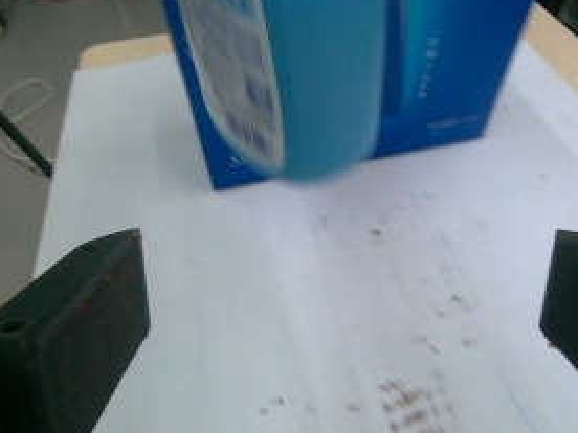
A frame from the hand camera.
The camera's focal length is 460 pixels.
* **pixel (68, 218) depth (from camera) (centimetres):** 38
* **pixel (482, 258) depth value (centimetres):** 33
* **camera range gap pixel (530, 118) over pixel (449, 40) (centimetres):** 10
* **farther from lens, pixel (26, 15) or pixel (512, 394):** pixel (26, 15)
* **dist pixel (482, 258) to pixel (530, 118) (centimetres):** 18
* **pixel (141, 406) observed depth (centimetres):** 28
